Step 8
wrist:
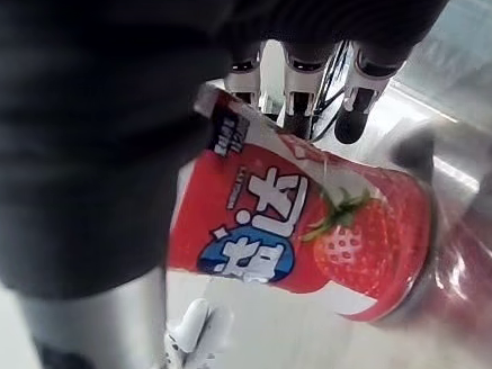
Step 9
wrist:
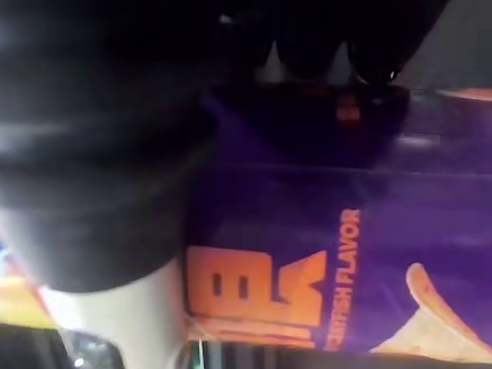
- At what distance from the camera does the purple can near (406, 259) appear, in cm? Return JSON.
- {"result_cm": 7.1}
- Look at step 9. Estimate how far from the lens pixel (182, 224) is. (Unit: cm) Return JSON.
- {"result_cm": 6.6}
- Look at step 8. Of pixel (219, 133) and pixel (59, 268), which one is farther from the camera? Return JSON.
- {"result": "pixel (219, 133)"}
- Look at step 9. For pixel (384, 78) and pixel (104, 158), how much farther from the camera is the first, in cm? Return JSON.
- {"result_cm": 6.0}
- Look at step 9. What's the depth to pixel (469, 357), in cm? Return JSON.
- {"result_cm": 7.5}
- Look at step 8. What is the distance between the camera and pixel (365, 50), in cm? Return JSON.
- {"result_cm": 12.0}
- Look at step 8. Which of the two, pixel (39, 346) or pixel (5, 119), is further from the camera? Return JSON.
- {"result": "pixel (39, 346)"}
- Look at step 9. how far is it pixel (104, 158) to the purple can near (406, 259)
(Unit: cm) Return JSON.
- {"result_cm": 6.1}
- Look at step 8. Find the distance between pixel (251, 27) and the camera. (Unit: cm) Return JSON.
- {"result_cm": 8.5}
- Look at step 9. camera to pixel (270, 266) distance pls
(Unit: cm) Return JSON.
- {"result_cm": 7.4}
